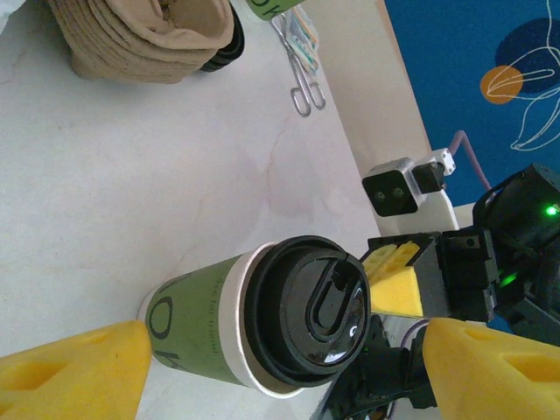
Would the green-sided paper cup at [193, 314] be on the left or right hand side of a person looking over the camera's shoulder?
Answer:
left
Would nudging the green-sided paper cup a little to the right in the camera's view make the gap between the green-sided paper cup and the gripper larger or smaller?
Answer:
smaller
